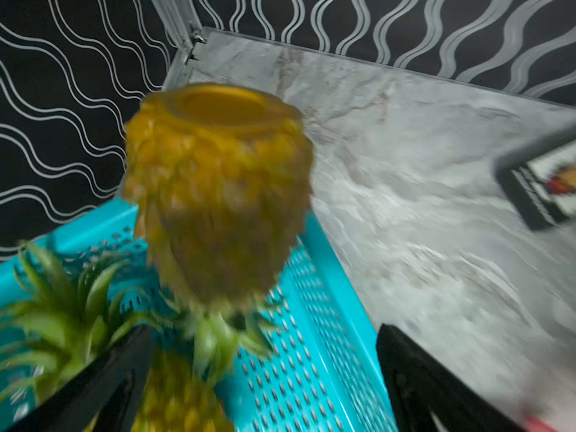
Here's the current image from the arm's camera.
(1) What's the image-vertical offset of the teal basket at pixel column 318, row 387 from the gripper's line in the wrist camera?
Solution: 6.5 inches down
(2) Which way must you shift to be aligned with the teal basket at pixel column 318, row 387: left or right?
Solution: right
